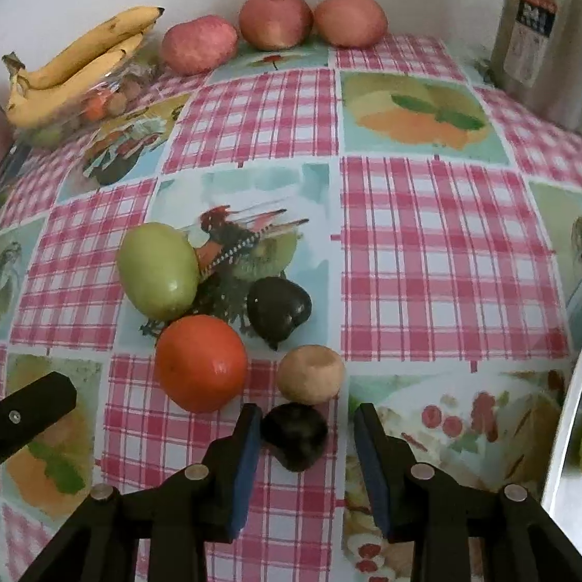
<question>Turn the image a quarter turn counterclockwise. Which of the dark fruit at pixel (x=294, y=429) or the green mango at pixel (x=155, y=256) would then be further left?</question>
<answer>The green mango.</answer>
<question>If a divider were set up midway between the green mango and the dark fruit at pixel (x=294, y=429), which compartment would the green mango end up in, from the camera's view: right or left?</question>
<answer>Left.</answer>
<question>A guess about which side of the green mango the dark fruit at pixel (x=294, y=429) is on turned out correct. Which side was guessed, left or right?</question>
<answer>Right.</answer>
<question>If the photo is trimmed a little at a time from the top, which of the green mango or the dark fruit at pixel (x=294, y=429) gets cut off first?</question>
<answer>The green mango.</answer>
